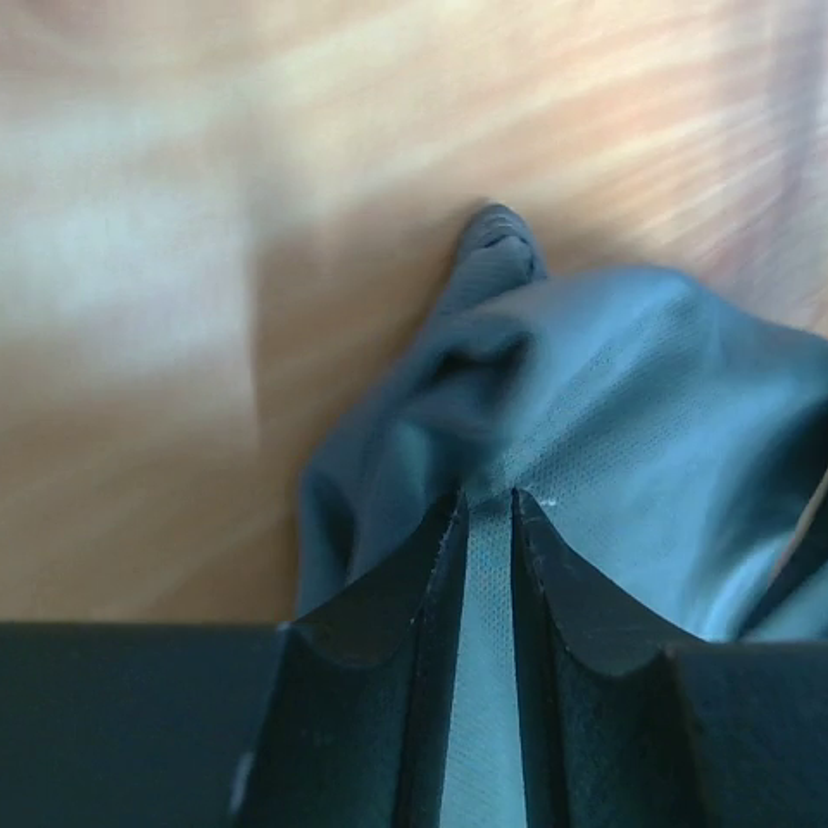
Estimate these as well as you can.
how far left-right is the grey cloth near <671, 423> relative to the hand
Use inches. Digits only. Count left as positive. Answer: -2.1
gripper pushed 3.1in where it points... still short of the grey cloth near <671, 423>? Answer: nope
